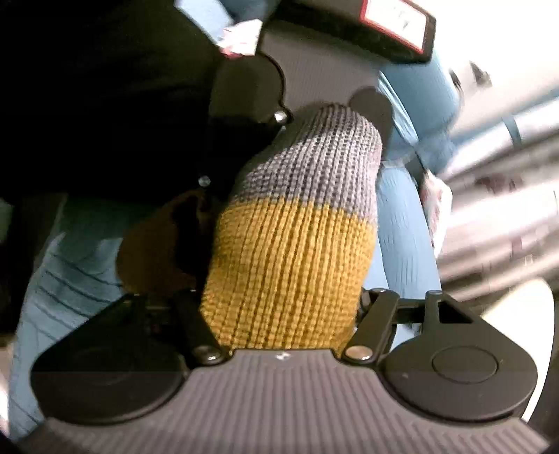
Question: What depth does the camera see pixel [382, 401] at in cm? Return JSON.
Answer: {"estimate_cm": 4.1}

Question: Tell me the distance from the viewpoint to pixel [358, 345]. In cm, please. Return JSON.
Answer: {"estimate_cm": 6.0}

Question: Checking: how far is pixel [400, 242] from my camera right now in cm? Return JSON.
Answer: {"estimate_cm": 83.0}

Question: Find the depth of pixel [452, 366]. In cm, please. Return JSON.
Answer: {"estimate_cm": 4.5}

